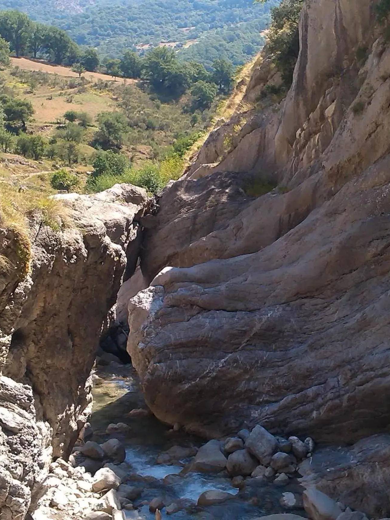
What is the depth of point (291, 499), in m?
9.023
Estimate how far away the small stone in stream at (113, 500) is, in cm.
873.4
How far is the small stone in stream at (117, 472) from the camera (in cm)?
1063.3
